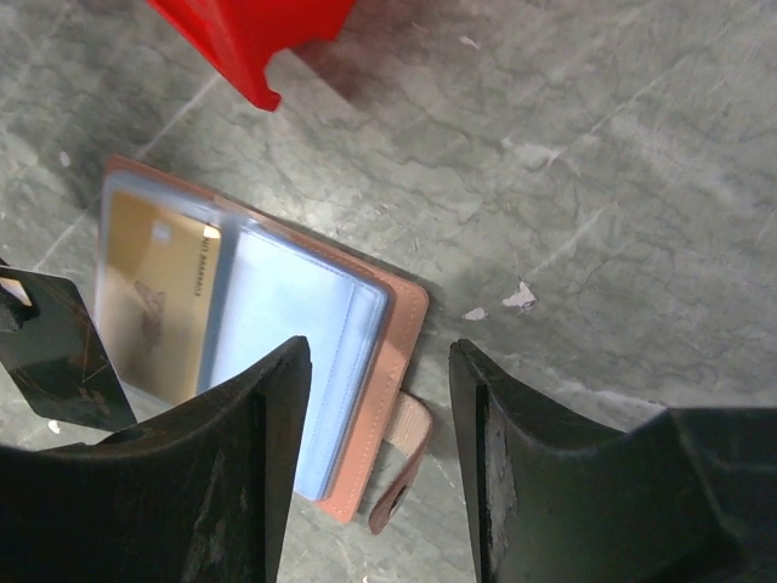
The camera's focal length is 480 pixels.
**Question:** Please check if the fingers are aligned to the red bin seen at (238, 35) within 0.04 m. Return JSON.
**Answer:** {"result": false}

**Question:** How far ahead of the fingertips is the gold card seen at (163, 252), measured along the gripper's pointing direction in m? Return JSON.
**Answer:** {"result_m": 0.051}

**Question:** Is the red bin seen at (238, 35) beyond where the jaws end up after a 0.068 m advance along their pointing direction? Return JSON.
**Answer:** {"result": false}

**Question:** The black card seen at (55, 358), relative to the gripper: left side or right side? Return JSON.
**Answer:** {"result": "left"}

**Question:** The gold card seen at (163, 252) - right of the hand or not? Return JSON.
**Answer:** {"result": false}

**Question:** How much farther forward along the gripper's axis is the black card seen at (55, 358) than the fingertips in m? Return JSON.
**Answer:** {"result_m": 0.011}

